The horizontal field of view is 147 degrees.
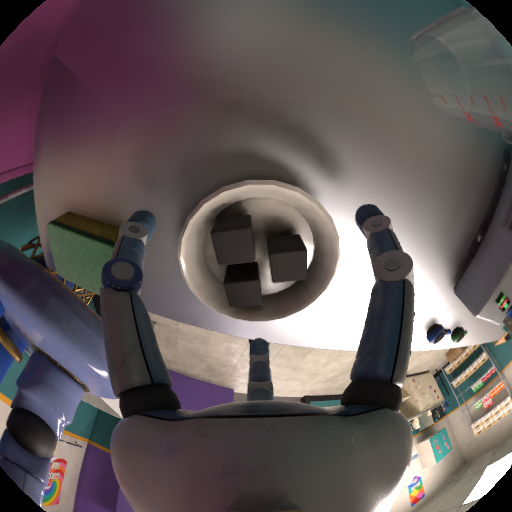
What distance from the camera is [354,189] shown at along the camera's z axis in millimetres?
137

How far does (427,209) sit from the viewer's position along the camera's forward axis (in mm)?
142

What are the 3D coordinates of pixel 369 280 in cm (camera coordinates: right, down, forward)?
(11.7, 2.5, 18.2)

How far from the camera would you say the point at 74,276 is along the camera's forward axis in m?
0.139

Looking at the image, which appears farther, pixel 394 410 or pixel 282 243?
pixel 282 243

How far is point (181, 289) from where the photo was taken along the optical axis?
18.5cm

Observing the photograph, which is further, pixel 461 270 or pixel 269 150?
pixel 461 270

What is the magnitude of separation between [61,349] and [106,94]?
0.323 metres

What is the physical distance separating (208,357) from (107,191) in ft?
6.288

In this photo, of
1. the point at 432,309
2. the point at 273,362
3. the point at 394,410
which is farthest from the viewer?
the point at 273,362

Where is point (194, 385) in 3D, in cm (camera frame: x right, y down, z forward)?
(-70.7, 148.9, 188.6)

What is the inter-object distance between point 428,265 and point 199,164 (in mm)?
262

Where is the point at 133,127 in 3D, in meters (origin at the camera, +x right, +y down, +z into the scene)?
(-0.093, -0.098, 0.109)

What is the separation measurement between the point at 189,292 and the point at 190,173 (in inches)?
4.41

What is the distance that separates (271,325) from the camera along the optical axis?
21.1 centimetres

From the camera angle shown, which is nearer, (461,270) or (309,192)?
(309,192)

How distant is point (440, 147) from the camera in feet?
0.360

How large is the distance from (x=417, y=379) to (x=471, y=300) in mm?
3998

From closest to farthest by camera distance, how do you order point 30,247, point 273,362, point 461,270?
1. point 461,270
2. point 30,247
3. point 273,362

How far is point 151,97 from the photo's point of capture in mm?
99

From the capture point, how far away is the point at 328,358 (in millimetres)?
1769

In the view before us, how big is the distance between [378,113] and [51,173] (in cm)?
30.7

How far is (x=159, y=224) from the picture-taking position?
151 mm
